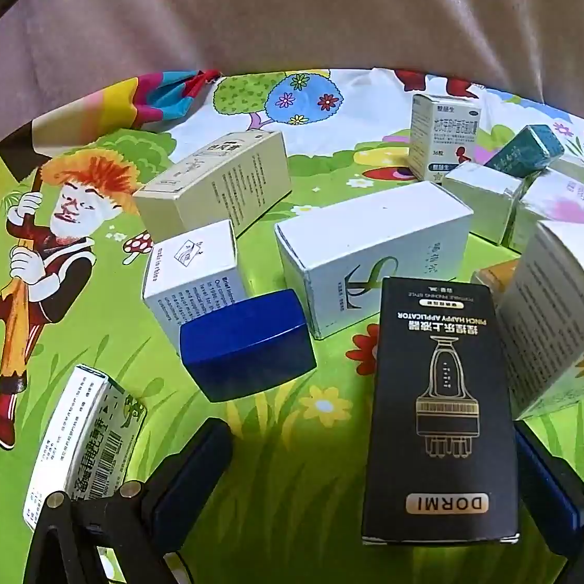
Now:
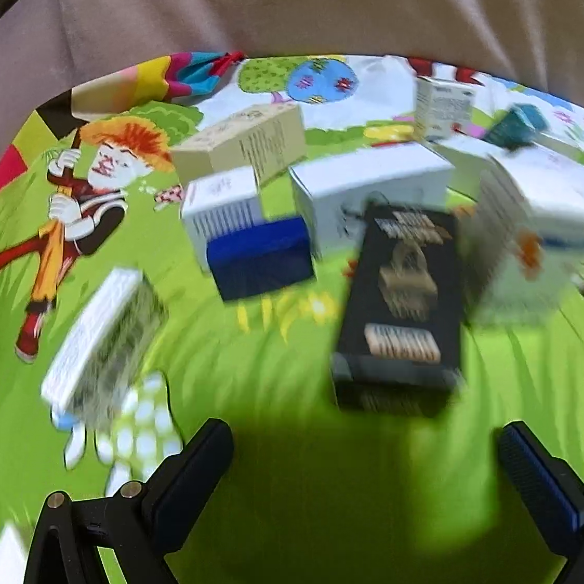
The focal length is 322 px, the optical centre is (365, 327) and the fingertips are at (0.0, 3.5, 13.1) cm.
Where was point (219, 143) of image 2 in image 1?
[188, 186]
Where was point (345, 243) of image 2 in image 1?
[348, 318]
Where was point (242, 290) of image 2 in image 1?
[229, 384]
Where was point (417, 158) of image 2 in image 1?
[429, 206]
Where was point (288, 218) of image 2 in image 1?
[276, 291]
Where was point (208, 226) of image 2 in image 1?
[177, 306]
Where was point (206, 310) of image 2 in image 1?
[190, 408]
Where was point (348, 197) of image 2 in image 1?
[351, 264]
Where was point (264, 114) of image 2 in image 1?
[241, 145]
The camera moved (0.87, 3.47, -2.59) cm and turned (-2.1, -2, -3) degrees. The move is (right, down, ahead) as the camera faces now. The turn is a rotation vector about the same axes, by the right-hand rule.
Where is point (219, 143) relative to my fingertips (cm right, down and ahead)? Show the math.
In image 1: (188, 186)
Lens distortion: too large to triangulate
Depth by eye ~ 16.3 cm
Right of the camera ~ -9.3 cm
Down from the camera ~ -11.7 cm
From the fingertips = (right, down, depth) - fingertips = (-9.3, -11.7, 16.3) - (0.0, 3.5, 13.1) = (-9.3, -15.2, 3.2) cm
If I closed now, would that point be between the fingertips? no
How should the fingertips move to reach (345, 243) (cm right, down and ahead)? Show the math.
In image 1: (348, 318)
Lens distortion: small
Corrected for the turn = (348, 318) rotated by (2.1, 2, 3) degrees = (360, 306)
Shift in y = 306 - 243 = 63 px
Pixels from centre = 306 - 327 = -21 px
Depth = (focal length * move down - pixels from centre * move ahead) / shift = (322 * 3.47 - (-21) * (-2.59)) / 63 = (1117.34 - 54.39) / 63 = 1062.95 / 63 = 16.9 cm
Right of the camera = (x - centre x) * depth / focal length = (345 - 365) * 16.9 / 322 = -1.0 cm
Down from the camera = (y - centre y) * depth / focal length = (243 - 327) * 16.9 / 322 = -4.4 cm
From the fingertips = (right, down, depth) - fingertips = (-1.0, -4.4, 16.9) - (0.0, 3.5, 13.1) = (-1.0, -7.9, 3.8) cm
If I closed now, would that point be between the fingertips? no
